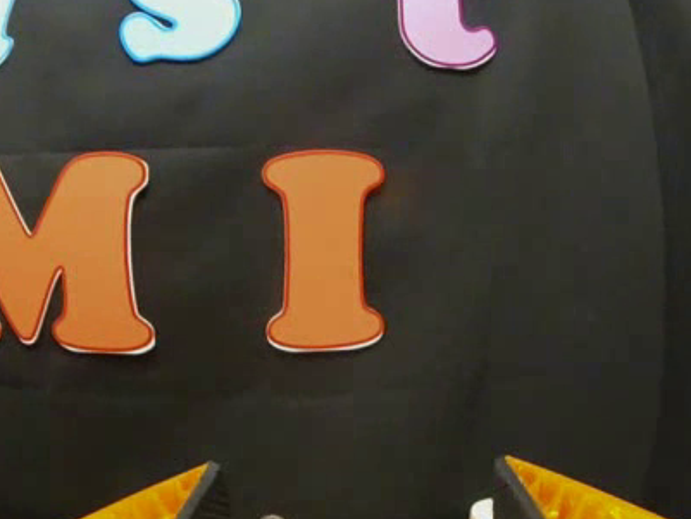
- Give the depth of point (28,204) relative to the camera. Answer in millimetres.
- around 708 mm
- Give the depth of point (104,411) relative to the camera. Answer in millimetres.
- around 736 mm
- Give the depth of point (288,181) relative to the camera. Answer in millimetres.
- around 777 mm
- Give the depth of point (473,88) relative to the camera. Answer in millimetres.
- around 841 mm
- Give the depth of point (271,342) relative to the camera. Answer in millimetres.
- around 784 mm
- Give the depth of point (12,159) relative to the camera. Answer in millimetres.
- around 704 mm
